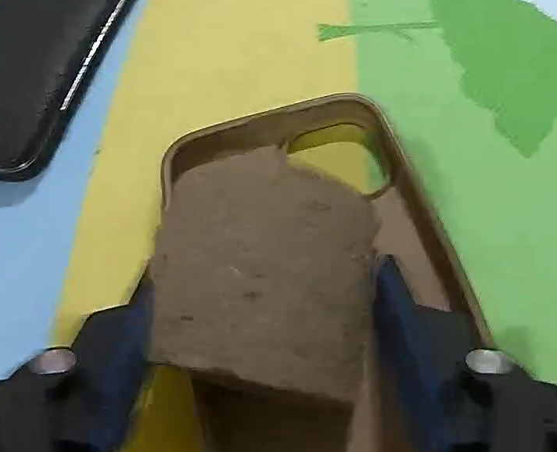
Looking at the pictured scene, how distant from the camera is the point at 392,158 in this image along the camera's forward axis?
148mm

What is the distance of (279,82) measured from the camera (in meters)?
0.17

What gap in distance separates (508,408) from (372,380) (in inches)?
2.12

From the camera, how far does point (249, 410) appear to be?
0.389ft

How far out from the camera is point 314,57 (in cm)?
18.0

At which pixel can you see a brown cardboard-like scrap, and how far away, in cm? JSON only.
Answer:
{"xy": [261, 272], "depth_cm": 10.0}

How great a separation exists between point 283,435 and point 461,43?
0.518 feet

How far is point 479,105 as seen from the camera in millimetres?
161

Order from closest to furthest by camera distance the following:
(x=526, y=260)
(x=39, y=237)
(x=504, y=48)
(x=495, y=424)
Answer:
(x=495, y=424) < (x=526, y=260) < (x=39, y=237) < (x=504, y=48)

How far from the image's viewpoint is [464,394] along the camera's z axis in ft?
0.25

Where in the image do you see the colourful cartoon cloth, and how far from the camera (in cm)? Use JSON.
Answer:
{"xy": [504, 280], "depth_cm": 13.0}

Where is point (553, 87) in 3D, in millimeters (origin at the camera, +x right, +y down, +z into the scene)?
(108, -50, 162)

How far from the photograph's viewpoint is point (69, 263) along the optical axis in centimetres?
14.6

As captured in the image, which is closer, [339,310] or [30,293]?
[339,310]

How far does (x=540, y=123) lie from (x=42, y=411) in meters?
0.17

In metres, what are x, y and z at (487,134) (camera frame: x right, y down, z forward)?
(0.073, -0.030, 0.154)

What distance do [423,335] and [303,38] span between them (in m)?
0.14

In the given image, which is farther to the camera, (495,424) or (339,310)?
(339,310)

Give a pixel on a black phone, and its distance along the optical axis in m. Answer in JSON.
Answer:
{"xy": [34, 53], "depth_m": 0.178}

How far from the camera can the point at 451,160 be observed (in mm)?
151
